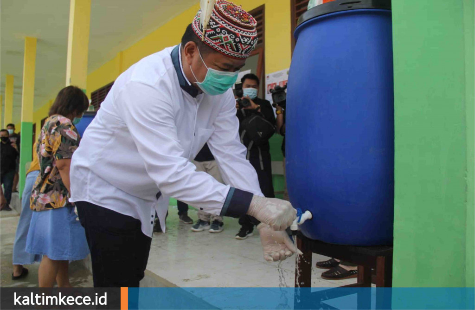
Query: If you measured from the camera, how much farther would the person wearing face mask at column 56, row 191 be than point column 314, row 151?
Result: Estimated 1.16 m.
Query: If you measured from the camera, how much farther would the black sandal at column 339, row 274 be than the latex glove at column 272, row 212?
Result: Estimated 1.26 m.
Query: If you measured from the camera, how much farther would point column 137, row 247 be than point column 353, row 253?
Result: Estimated 0.37 m.
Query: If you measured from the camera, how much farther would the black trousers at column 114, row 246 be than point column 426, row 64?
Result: Estimated 0.49 m.
